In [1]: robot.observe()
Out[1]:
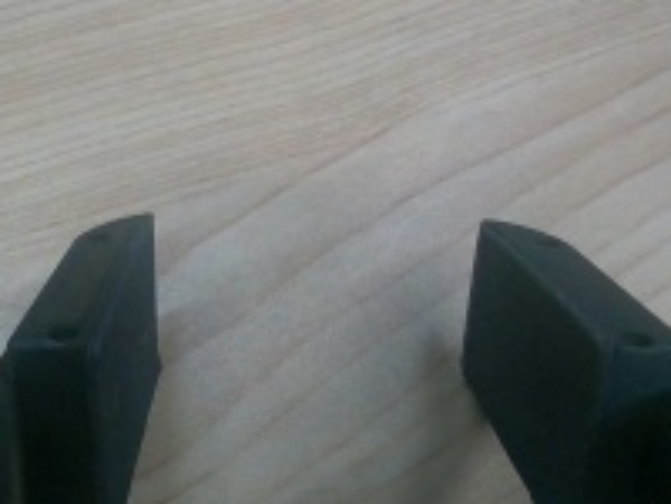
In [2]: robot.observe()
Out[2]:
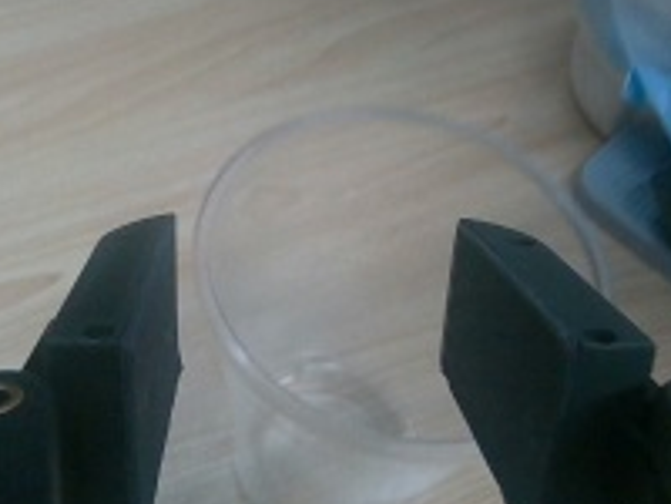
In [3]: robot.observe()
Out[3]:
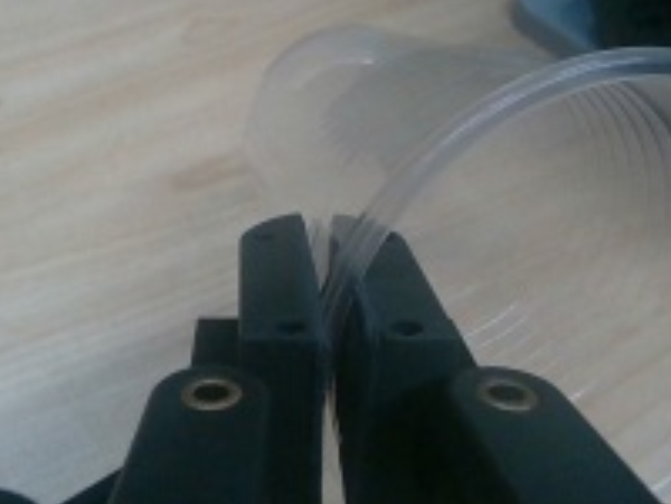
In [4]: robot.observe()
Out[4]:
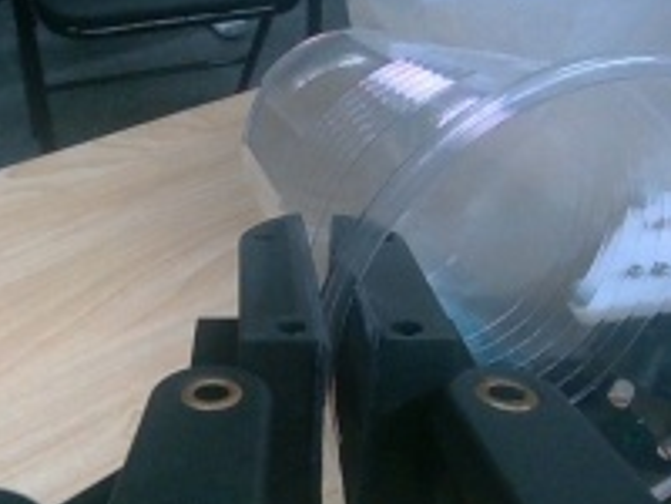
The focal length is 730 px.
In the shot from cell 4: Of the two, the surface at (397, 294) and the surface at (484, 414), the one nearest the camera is the surface at (484, 414).
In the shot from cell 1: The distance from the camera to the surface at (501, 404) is 9.2 centimetres.
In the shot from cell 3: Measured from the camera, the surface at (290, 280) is 9.5 centimetres away.
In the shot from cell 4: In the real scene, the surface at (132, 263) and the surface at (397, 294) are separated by 29.5 centimetres, point to point.
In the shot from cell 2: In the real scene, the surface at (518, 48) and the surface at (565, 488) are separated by 26.3 centimetres, point to point.
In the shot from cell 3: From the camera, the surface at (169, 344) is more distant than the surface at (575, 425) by 10.7 centimetres.
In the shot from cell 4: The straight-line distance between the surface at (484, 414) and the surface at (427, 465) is 1.5 centimetres.
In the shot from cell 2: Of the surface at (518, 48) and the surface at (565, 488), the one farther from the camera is the surface at (518, 48).
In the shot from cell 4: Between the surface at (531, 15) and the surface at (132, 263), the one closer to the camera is the surface at (531, 15).
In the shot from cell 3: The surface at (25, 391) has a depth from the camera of 16.6 centimetres.
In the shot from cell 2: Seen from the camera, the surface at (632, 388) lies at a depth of 7.9 centimetres.
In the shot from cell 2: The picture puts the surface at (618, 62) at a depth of 24.4 centimetres.
